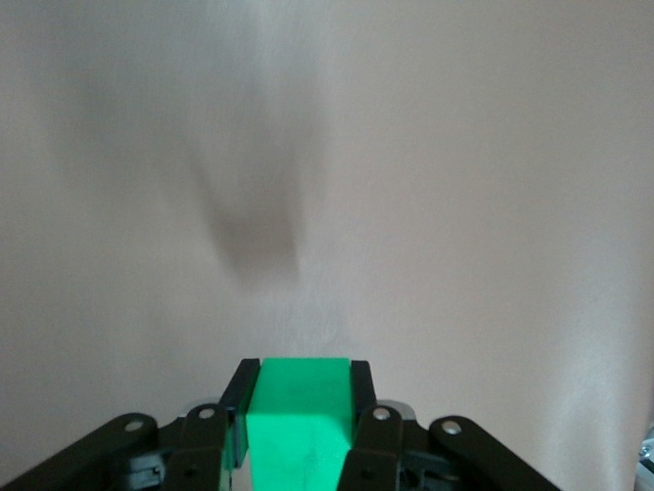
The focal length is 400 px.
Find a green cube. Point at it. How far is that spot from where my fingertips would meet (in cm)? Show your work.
Where the fingertips would meet: pixel (305, 399), depth ~ 16.4 cm
Green cube: pixel (300, 414), depth ~ 11.9 cm
Forward = object depth - fingertip depth = 11.9 - 16.4 = -4.5 cm
Right of the fingertips ~ 0.2 cm
Down from the fingertips ~ -1.3 cm
Straight-line distance = sqrt(forward**2 + right**2 + down**2) = sqrt((-4.5)**2 + 0.2**2 + (-1.3)**2) = 4.7 cm
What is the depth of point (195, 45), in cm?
19.5
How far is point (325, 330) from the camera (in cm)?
24.3
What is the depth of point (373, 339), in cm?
25.1
